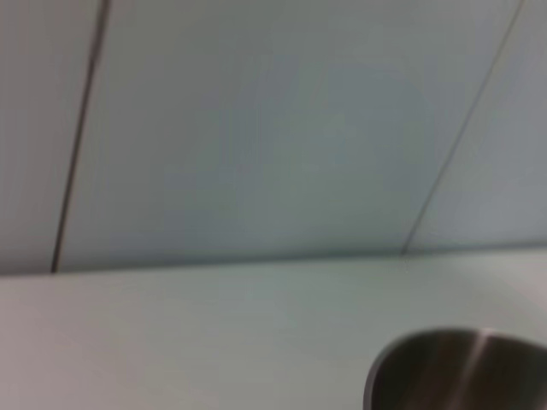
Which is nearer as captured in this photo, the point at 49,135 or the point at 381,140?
the point at 49,135

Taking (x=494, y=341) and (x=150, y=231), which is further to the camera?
(x=150, y=231)

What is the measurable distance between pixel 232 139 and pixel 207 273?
0.115 metres

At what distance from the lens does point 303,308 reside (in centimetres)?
42.9

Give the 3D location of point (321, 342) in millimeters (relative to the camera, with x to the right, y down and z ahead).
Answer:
(41, 103, 394)

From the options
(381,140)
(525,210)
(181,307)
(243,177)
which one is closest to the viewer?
(181,307)

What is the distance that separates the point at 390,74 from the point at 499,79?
6.36 inches

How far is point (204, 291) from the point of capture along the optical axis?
411 mm

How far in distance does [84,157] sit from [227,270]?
159mm

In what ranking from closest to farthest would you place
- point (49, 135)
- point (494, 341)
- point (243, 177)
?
point (494, 341)
point (49, 135)
point (243, 177)

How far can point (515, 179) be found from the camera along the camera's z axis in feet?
2.193

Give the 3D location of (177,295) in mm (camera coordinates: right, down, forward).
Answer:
(-68, 67, 394)

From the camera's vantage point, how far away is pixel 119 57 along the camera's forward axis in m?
0.328

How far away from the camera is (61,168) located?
0.348 metres

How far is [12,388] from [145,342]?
0.083 metres

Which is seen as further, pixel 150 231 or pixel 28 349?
pixel 150 231

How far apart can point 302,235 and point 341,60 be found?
16.9 cm

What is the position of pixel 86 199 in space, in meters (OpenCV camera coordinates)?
(-0.127, -0.005, 0.367)

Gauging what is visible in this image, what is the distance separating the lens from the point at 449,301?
20.46 inches

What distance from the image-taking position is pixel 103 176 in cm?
36.5

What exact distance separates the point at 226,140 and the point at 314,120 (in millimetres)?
81

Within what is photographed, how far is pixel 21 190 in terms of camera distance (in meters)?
0.341

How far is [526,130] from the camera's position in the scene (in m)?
0.623
